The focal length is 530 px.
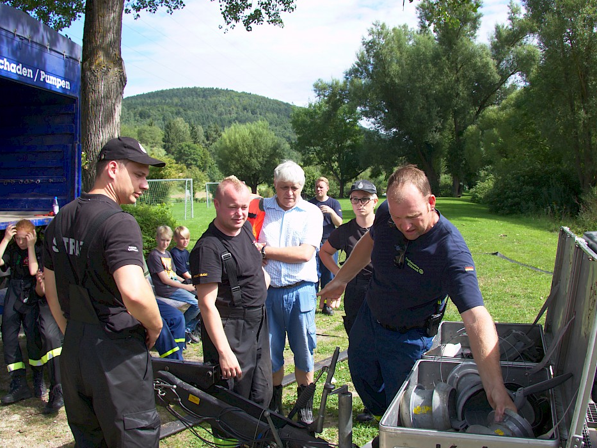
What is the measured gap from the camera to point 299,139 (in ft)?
226

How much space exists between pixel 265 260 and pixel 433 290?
1649mm

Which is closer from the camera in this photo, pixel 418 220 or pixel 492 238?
pixel 418 220

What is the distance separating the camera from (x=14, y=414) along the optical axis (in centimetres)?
460

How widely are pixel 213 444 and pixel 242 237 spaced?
127 centimetres

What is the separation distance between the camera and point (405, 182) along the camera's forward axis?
2.67 m

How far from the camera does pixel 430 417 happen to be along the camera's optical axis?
2.09m

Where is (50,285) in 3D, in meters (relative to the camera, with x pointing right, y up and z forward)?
(-1.35, -0.34, 2.90)

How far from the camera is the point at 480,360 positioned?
87.0 inches

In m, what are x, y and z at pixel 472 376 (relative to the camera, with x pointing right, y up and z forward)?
(0.78, -0.68, 2.35)

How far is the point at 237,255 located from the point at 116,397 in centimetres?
115

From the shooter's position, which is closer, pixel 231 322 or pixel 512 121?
pixel 231 322

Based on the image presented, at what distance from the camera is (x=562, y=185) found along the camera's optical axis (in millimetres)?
26726

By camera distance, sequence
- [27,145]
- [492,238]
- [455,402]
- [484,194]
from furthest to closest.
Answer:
[484,194] > [492,238] > [27,145] > [455,402]

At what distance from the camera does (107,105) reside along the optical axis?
7638 millimetres

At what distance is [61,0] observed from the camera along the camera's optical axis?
12848mm

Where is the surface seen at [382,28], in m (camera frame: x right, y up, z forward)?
(6.05, 14.08, 37.79)

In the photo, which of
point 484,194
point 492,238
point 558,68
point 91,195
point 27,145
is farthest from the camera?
point 484,194

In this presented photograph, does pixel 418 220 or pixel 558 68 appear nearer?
pixel 418 220

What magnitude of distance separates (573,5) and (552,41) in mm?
1632

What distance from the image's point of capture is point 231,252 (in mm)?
3330

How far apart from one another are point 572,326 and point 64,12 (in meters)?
14.2

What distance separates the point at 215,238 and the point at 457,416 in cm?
178
